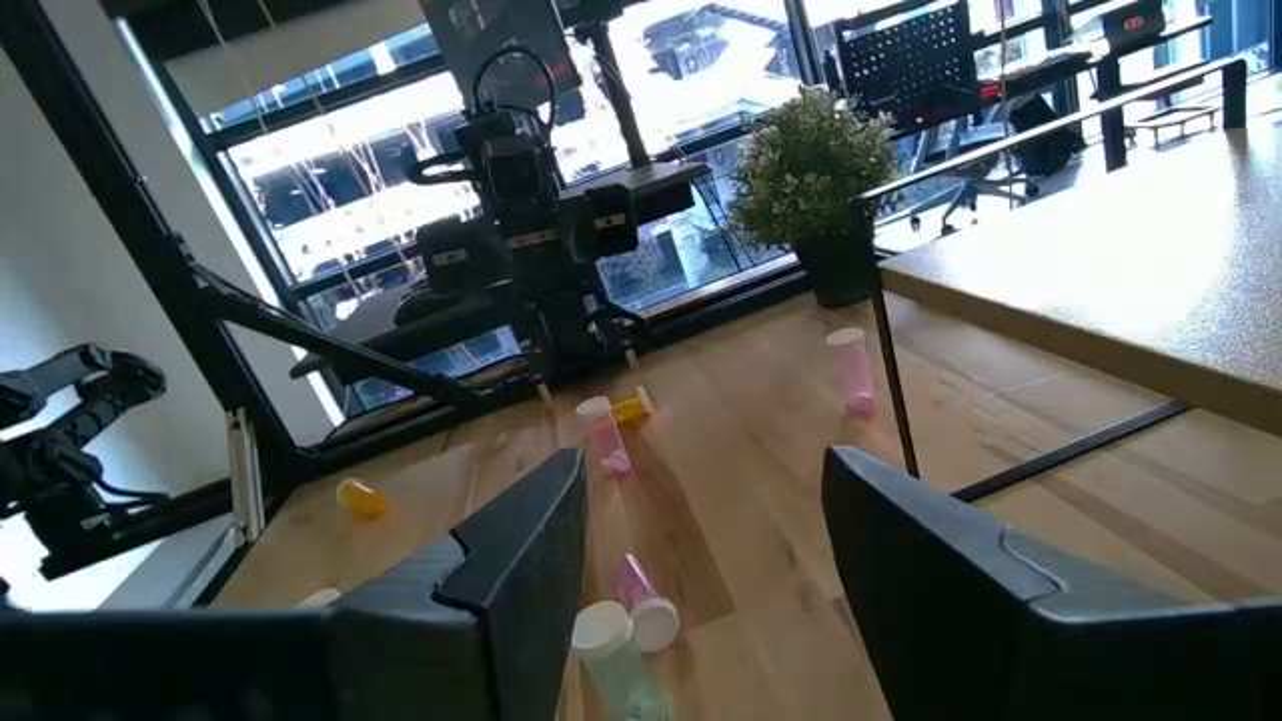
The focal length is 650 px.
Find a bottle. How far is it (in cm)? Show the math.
Location: (603, 643)
Opposite edges: (591, 677), (642, 657)
Span in pixels = sqrt((642 - 591)^2 + (677 - 657)^2) = 55 px
Real span: about 2.3 cm
Distance = focal length * real span / span in pixels = 650 * 2.3 / 55 = 27.2 cm
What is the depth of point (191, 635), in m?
0.03
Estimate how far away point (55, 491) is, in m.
0.70
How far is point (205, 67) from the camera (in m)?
3.29
